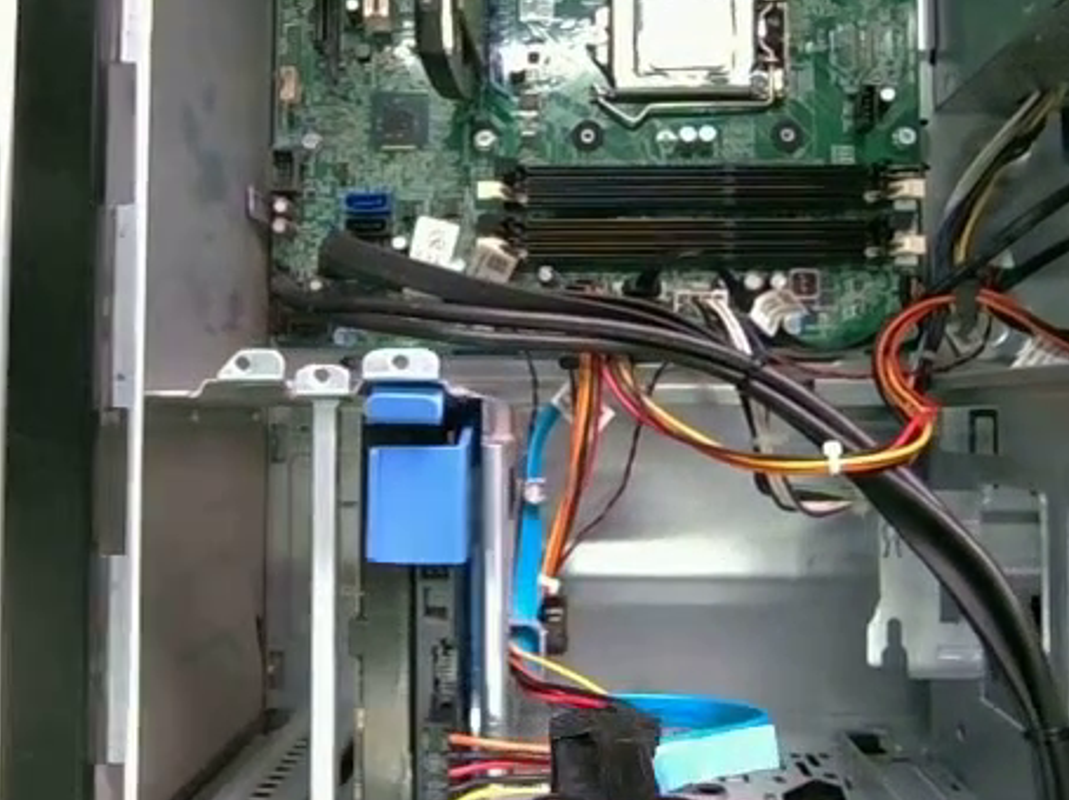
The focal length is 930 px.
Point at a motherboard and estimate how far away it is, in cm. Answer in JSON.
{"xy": [596, 41], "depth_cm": 35.1}
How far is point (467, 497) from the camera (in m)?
0.212
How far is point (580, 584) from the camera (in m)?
0.360
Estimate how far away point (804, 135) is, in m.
0.347
